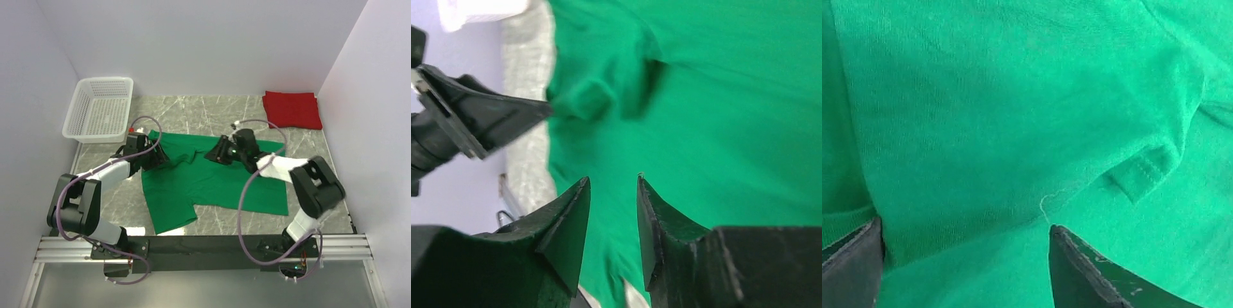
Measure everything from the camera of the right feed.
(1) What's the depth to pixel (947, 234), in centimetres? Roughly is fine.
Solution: It's roughly 16 centimetres from the lens.
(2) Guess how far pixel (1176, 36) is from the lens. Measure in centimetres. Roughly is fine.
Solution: Close to 23 centimetres.
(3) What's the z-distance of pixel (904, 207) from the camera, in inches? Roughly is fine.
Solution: Depth: 6 inches.
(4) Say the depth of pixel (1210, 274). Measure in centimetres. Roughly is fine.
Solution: 32 centimetres or so.
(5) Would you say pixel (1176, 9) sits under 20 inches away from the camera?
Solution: Yes
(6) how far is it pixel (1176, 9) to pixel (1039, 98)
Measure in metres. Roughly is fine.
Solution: About 0.09 metres, straight-line.
